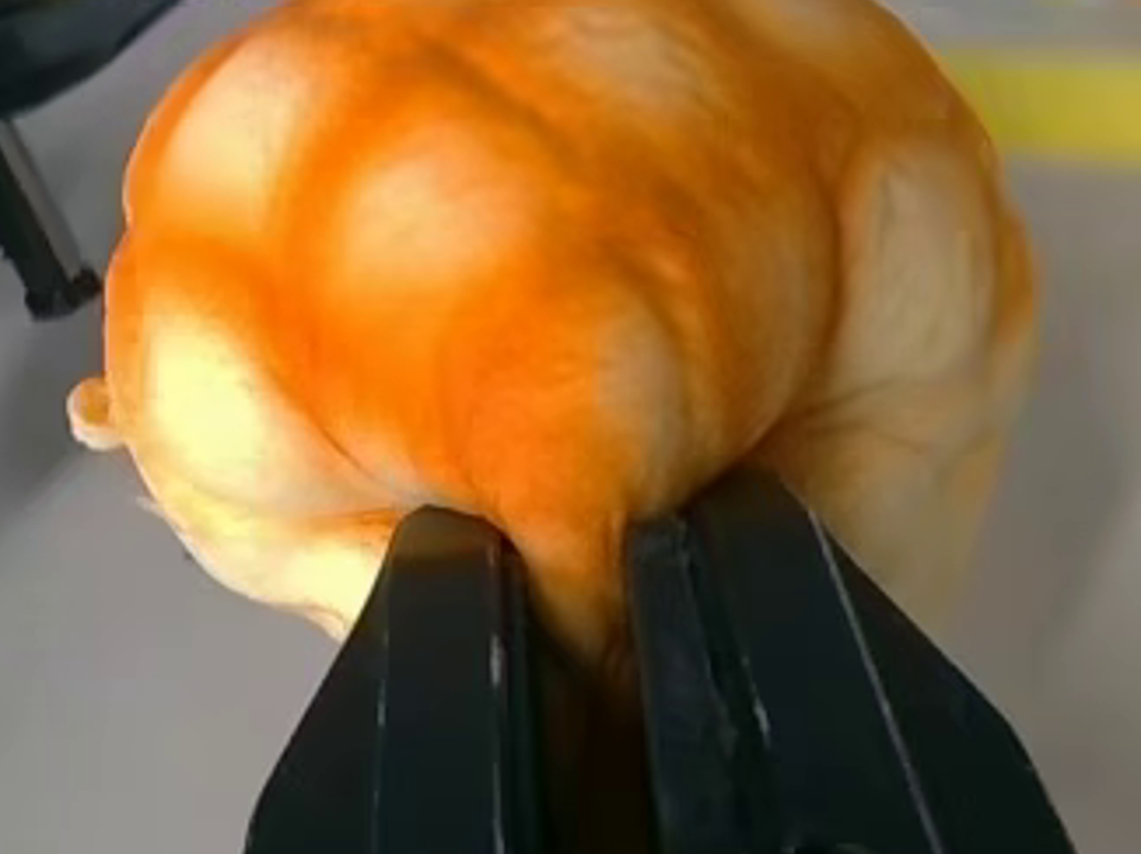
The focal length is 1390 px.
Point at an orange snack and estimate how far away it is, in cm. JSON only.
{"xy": [565, 257], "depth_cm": 7.7}
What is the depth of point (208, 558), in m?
0.103
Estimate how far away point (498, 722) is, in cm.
6.6
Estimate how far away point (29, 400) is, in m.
0.283
